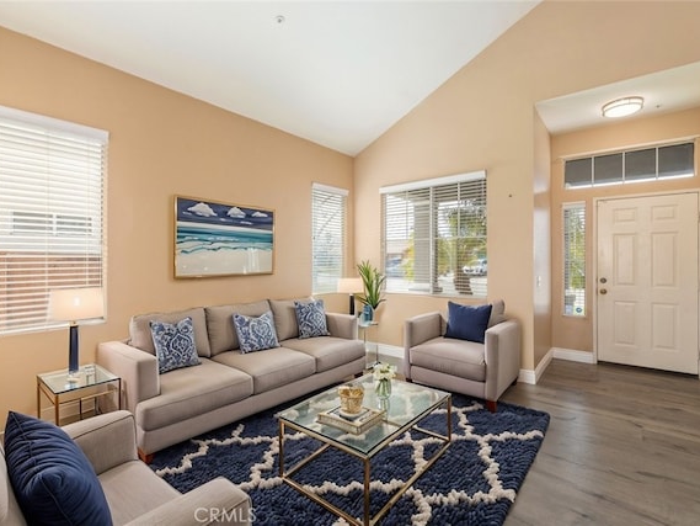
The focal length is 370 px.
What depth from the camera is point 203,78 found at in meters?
3.41

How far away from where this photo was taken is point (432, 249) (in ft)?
15.2

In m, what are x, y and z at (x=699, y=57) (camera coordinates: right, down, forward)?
(2.87, -1.69, 2.94)

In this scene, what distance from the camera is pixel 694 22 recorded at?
2953 mm

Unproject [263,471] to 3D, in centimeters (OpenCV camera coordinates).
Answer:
(-53, 128, 228)

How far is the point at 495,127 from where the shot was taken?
4014 mm

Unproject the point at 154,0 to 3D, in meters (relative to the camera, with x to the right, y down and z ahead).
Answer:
(-1.38, -1.85, 2.63)

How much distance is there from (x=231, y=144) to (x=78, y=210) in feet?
5.10

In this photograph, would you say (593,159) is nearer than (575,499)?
No

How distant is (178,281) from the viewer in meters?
3.50

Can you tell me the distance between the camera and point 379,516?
1.83 meters

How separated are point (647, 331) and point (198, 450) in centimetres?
480

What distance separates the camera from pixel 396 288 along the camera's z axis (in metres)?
4.94

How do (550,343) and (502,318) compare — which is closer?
(502,318)

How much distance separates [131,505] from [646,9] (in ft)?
16.1

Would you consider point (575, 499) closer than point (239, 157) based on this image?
Yes

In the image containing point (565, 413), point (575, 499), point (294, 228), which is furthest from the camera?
point (294, 228)

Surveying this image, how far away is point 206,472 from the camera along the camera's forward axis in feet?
7.46

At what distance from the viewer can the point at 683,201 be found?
3.93m

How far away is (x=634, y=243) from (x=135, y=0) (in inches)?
210

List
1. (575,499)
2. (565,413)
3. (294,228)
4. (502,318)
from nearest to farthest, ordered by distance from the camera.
(575,499), (565,413), (502,318), (294,228)

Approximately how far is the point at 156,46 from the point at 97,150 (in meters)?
0.96

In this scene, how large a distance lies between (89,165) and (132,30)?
1.08 metres
